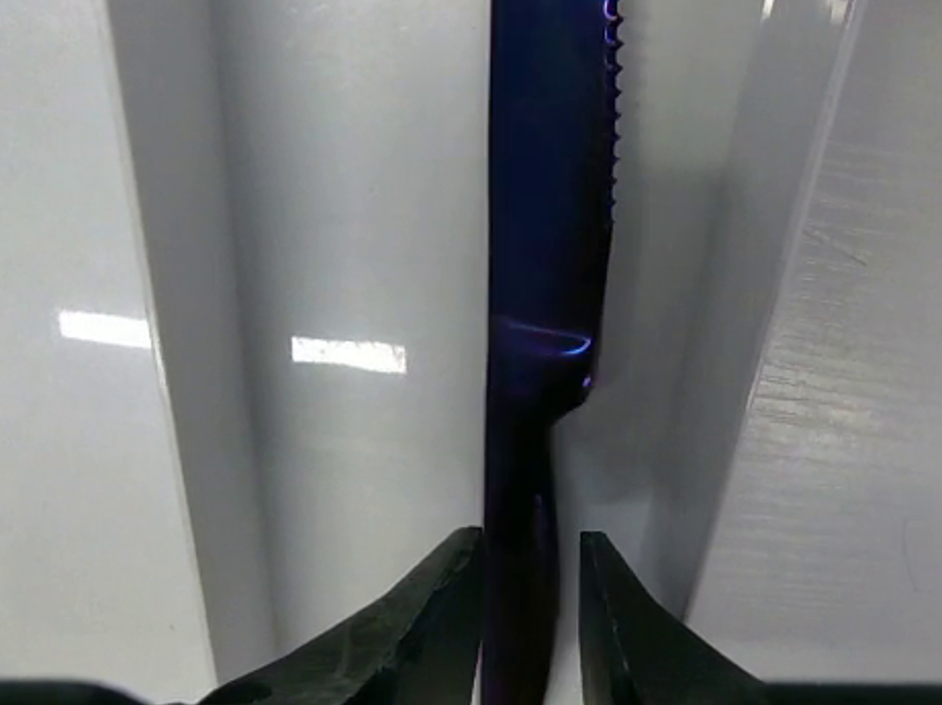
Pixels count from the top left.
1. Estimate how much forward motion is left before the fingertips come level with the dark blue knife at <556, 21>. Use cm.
3.5 centimeters
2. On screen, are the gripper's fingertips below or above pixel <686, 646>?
above
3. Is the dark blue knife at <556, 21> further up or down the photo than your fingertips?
up
